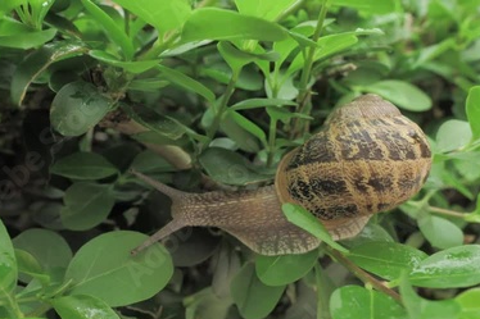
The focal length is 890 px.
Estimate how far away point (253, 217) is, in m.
0.22
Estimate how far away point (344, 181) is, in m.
0.20
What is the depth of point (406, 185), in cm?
20.3
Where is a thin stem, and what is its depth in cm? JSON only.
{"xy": [362, 274], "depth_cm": 18.2}
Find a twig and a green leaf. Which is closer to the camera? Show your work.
Twig: at (161, 150), depth ≈ 21.5 cm
Green leaf: at (120, 268), depth ≈ 18.3 cm
Depths: 18.3 < 21.5
Answer: green leaf
